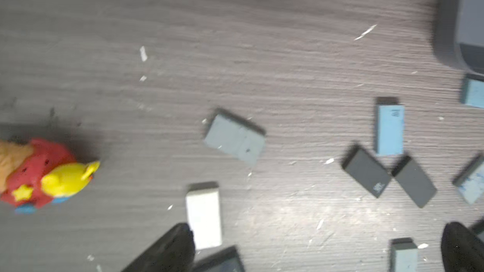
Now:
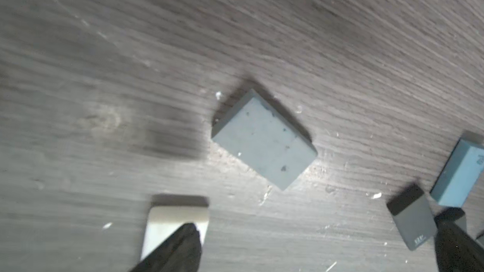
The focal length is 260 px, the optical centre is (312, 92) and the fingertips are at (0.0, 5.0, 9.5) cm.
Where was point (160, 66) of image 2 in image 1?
[174, 115]
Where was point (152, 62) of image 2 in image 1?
[170, 114]
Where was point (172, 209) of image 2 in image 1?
[198, 192]
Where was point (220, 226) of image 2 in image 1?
[229, 199]
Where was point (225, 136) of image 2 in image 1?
[209, 139]
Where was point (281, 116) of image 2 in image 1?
[237, 121]
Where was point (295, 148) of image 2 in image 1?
[250, 136]
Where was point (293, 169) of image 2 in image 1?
[254, 150]
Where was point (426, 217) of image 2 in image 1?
[375, 168]
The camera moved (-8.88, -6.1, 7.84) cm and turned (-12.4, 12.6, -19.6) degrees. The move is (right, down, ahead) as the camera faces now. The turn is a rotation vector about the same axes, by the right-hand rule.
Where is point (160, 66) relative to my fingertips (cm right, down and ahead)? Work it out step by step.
In image 1: (174, 115)
Lens distortion: small
With the camera's turn undone = (174, 115) rotated by (12.4, -12.6, 19.6) degrees = (96, -10)
Disparity in y = -10 - 66 = -76 px
Pixels from centre = -10 - 92 = -102 px
Depth = (focal length × move down - pixels from centre × move ahead) / disparity = (260 × (-6.1) - (-102) × 7.84) / (-76) = (-1586 - (-799.68)) / (-76) = -786.32 / (-76) = 10.3 cm
Right of the camera = (x - centre x) × depth / focal length = (160 - 312) × 10.3 / 260 = -6.0 cm
Down from the camera = (y - centre y) × depth / focal length = (66 - 92) × 10.3 / 260 = -1.0 cm
Offset = (right, down, depth) - fingertips = (-6.0, -1.0, 10.3) - (0.0, 5.0, 9.5) = (-6.0, -6.0, 0.8) cm
Is that point where the fingertips would close? no
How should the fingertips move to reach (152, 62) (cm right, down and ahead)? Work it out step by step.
In image 1: (170, 114)
Lens distortion: small, but non-square pixels can throw off triangulation
Estimated depth ≈ 9.6 cm
Right of the camera = (x - centre x) × depth / focal length = (152 - 312) × 9.6 / 260 = -5.9 cm
Down from the camera = (y - centre y) × depth / focal length = (62 - 92) × 9.6 / 260 = -1.1 cm
Offset = (right, down, depth) - fingertips = (-5.9, -1.1, 9.6) - (0.0, 5.0, 9.5) = (-5.9, -6.1, 0.1) cm
Is that point where the fingertips would close? no
